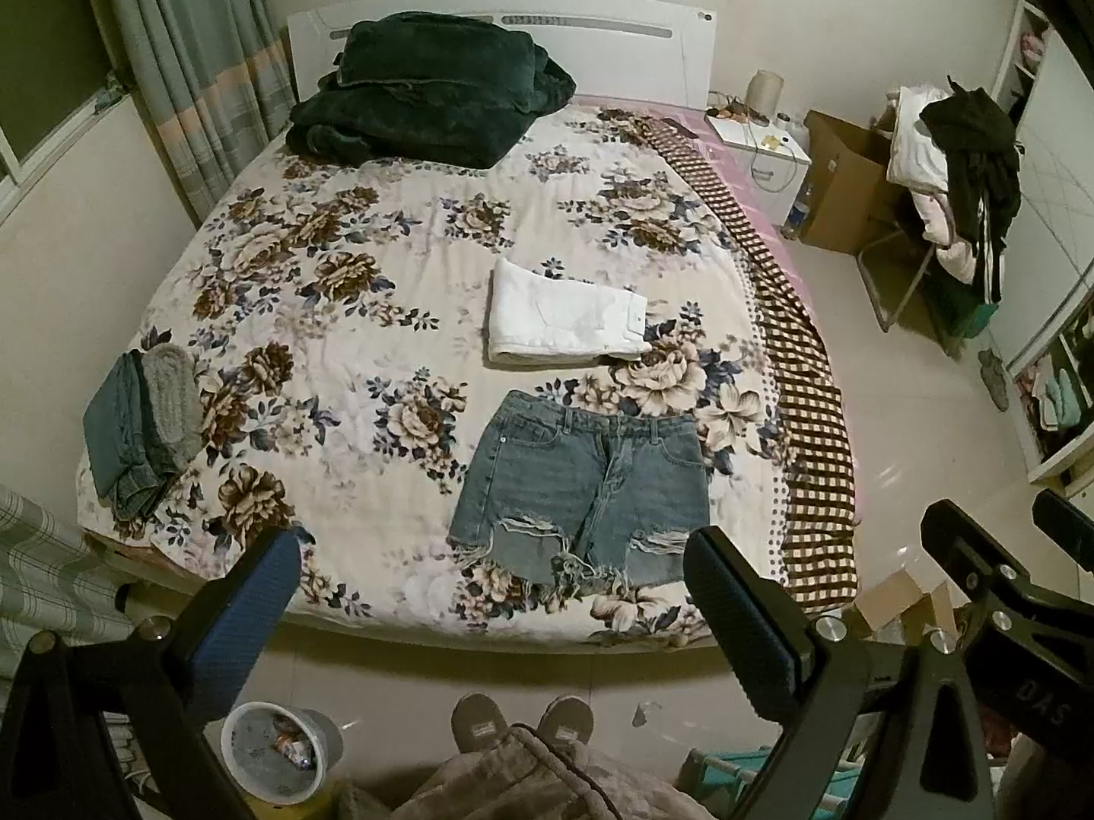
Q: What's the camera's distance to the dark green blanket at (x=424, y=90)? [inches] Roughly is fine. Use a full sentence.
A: Relative to the camera, the dark green blanket at (x=424, y=90) sits at a depth of 53 in.
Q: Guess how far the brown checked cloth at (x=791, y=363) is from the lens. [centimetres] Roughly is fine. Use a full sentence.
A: From where the picture was taken, the brown checked cloth at (x=791, y=363) is about 95 cm away.
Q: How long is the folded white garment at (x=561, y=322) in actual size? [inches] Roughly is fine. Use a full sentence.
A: The estimate for the length of the folded white garment at (x=561, y=322) is 14 in.
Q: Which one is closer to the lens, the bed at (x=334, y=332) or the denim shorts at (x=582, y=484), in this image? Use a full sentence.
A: Comparing the bed at (x=334, y=332) and the denim shorts at (x=582, y=484), the smaller distance from the camera belongs to the denim shorts.
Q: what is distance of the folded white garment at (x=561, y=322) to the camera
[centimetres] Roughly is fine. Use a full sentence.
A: From the lens, the folded white garment at (x=561, y=322) is about 99 cm away.
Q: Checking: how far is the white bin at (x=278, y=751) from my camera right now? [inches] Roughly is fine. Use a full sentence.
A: The distance between the lens and the white bin at (x=278, y=751) is 33 in.
